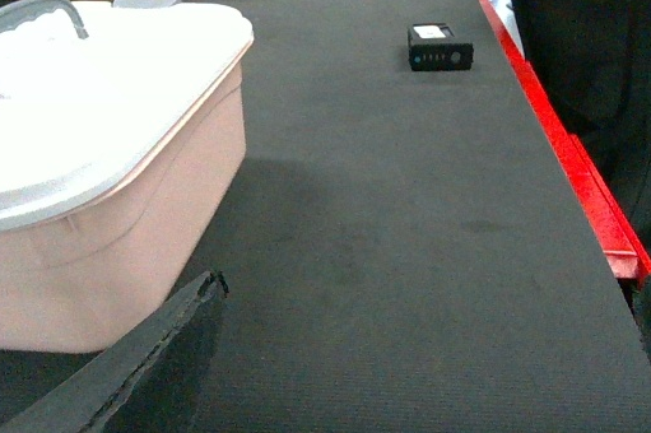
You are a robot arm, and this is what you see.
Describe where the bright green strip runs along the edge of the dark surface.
The strip along the right edge of the dark surface is red, not green.

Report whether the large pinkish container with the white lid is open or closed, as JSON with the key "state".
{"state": "closed"}

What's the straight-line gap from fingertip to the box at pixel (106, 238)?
24.8 centimeters

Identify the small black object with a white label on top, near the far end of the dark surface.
It is a small black box-shaped object, possibly an electronic device, with a white label on its top.

